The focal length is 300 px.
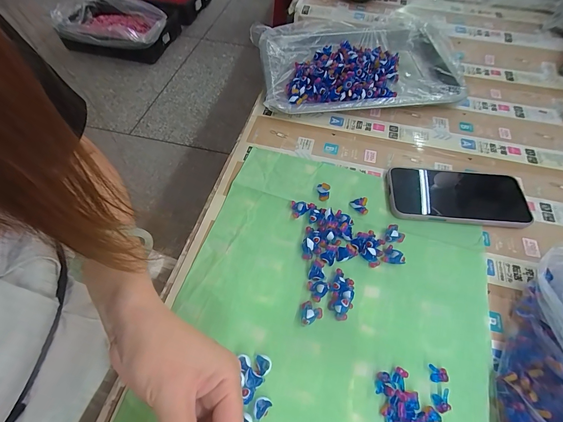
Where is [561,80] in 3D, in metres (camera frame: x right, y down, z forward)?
(0.496, -0.232, 0.524)

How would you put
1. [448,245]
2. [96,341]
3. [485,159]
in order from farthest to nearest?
1. [485,159]
2. [448,245]
3. [96,341]

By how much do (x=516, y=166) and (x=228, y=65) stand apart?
2.116 meters

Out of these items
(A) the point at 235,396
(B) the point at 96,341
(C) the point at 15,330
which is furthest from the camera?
(B) the point at 96,341

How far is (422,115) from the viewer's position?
0.463m

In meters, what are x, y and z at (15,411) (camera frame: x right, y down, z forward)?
(-0.237, 0.180, 0.265)

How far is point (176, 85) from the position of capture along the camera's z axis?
1822mm

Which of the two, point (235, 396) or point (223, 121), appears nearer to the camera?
point (235, 396)

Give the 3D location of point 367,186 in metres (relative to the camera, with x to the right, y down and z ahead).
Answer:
(0.110, -0.032, 0.379)

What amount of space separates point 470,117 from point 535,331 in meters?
0.324

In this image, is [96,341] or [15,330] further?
[96,341]

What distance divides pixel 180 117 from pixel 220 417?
1671 millimetres

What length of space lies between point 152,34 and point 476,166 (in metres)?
2.421

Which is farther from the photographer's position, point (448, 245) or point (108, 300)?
point (448, 245)

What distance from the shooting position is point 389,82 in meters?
0.498

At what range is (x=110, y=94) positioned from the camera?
1826mm

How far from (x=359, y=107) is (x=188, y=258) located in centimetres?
32.4

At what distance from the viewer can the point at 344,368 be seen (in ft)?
0.876

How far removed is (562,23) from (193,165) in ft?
4.247

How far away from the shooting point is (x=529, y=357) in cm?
26.0

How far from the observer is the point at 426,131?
1.448 ft

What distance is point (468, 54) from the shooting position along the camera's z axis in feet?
1.881

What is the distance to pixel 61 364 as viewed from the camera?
0.935 ft
